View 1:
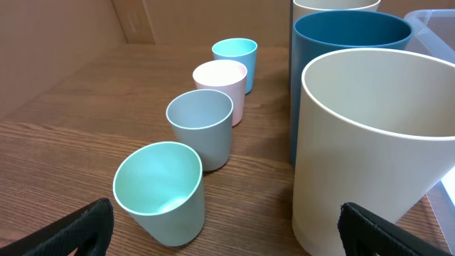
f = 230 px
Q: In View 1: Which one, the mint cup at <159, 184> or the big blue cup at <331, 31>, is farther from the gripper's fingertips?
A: the big blue cup
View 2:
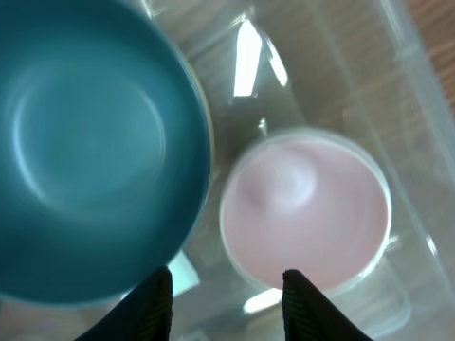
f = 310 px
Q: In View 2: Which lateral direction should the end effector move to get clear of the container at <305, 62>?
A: left
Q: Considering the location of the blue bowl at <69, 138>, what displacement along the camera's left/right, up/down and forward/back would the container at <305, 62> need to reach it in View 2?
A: 16.7cm left, 5.8cm down, 1.6cm back
